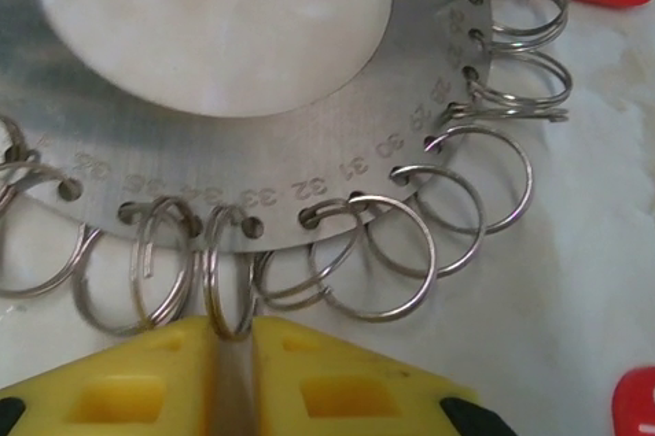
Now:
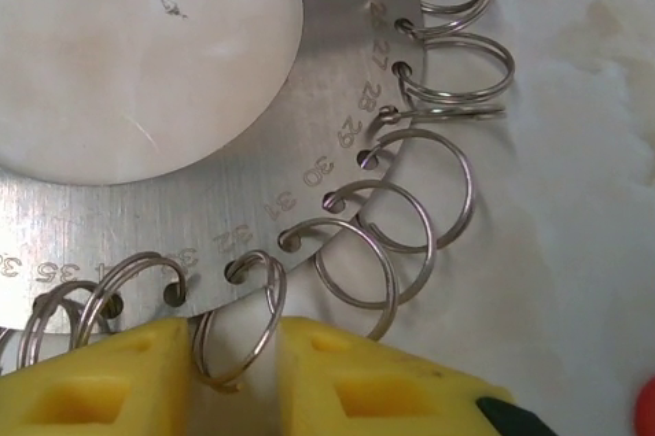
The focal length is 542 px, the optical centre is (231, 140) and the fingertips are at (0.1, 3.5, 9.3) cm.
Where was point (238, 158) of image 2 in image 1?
[319, 117]
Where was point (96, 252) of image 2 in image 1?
[183, 174]
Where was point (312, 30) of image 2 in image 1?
[397, 20]
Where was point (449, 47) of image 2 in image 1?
[512, 61]
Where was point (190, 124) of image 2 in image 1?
[275, 72]
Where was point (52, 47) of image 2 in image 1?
out of view
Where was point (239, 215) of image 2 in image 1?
[317, 169]
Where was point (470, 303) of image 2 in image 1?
[499, 287]
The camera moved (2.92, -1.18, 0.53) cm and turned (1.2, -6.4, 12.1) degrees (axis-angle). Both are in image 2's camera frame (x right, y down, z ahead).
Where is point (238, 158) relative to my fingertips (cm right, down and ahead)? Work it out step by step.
In image 1: (319, 117)
Lens distortion: small
With the camera's turn undone = (319, 117) rotated by (-1.2, 6.4, -12.1) degrees = (376, 103)
Disparity in x = 376 - 238 = 138 px
Pixels from centre = 376 - 231 = 145 px
Depth = (focal length · move right - pixels from centre · move ahead) / disparity = (542 · 2.92 - 145 · 0.53) / 138 = (1582.64 - 76.85) / 138 = 1505.79 / 138 = 10.9 cm
Right of the camera = (x - centre x) · depth / focal length = (238 - 231) · 10.9 / 542 = 0.1 cm
Down from the camera = (y - centre y) · depth / focal length = (158 - 140) · 10.9 / 542 = 0.4 cm
From the fingertips = (right, down, depth) - fingertips = (0.1, 0.4, 10.9) - (0.1, 3.5, 9.3) = (0.0, -3.1, 1.6) cm
If I closed now, would that point be between the fingertips? no
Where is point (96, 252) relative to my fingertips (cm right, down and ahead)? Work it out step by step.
In image 1: (183, 174)
Lens distortion: small
With the camera's turn undone = (183, 174) rotated by (-1.2, 6.4, -12.1) degrees = (253, 188)
Disparity in x = 253 - 96 = 157 px
Pixels from centre = 253 - 231 = 22 px
Depth = (focal length · move right - pixels from centre · move ahead) / disparity = (542 · 2.92 - 22 · 0.53) / 157 = (1582.64 - 11.66) / 157 = 1570.98 / 157 = 10.0 cm
Right of the camera = (x - centre x) · depth / focal length = (96 - 231) · 10.0 / 542 = -2.5 cm
Down from the camera = (y - centre y) · depth / focal length = (252 - 140) · 10.0 / 542 = 2.1 cm
From the fingertips = (right, down, depth) - fingertips = (-2.5, 2.1, 10.0) - (0.1, 3.5, 9.3) = (-2.6, -1.4, 0.7) cm
If I closed now, would that point be between the fingertips? maybe
